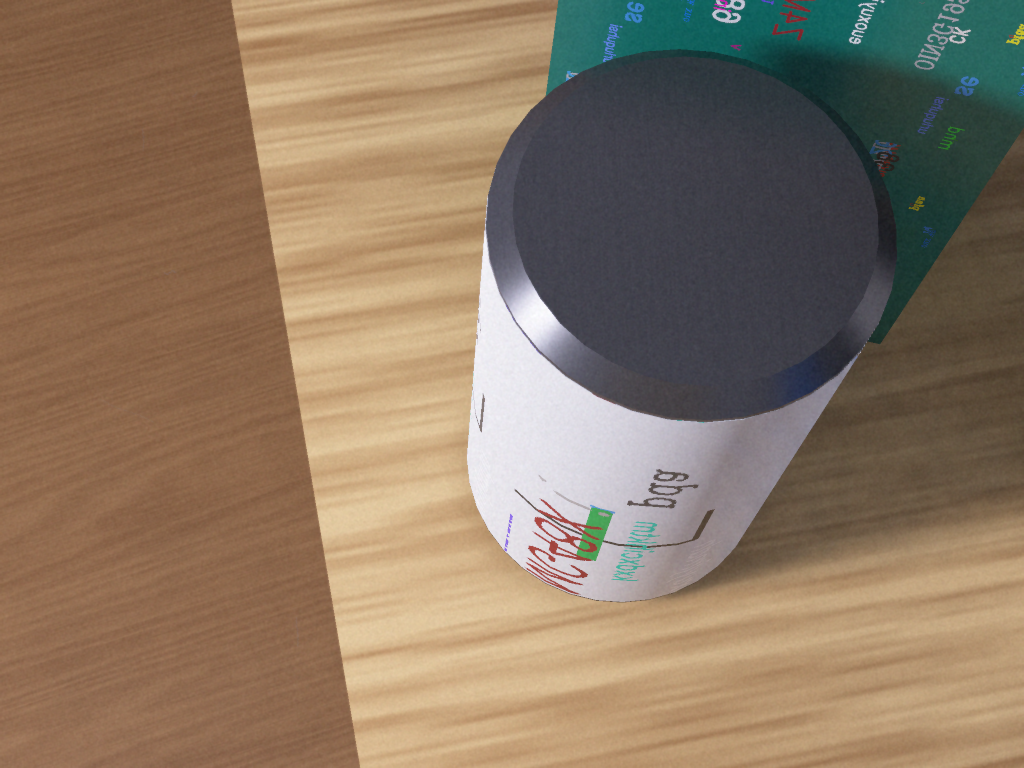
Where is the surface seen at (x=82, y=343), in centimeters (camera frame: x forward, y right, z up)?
(110.2, -28.7, 2.7)

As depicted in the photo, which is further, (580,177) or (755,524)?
(755,524)

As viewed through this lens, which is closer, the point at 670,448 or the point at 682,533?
the point at 670,448

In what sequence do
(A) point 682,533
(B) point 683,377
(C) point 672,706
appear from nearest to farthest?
(B) point 683,377
(A) point 682,533
(C) point 672,706

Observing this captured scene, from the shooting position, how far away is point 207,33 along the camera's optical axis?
1.195m

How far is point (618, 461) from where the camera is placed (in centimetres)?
27.4

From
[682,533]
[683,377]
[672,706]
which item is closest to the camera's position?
[683,377]

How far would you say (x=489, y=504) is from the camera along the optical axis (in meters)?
0.346

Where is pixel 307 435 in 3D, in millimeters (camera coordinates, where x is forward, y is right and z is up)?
(372, -46, -12)

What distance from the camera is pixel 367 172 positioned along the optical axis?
0.397m

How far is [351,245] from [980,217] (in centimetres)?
15.2

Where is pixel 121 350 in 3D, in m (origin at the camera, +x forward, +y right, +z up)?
(1.102, -0.261, 0.022)

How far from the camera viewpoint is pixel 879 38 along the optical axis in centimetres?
28.0

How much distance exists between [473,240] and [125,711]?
0.704 metres

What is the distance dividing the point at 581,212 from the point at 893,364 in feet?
0.494

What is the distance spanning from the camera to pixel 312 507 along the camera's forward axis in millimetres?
1069

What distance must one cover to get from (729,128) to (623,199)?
0.072ft

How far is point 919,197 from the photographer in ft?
1.061

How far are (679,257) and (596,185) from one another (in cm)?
1.8

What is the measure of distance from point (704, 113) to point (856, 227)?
0.101ft

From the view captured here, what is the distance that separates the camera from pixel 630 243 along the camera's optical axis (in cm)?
25.7

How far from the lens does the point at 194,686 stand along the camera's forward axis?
1022 mm

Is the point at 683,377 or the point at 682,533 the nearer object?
the point at 683,377
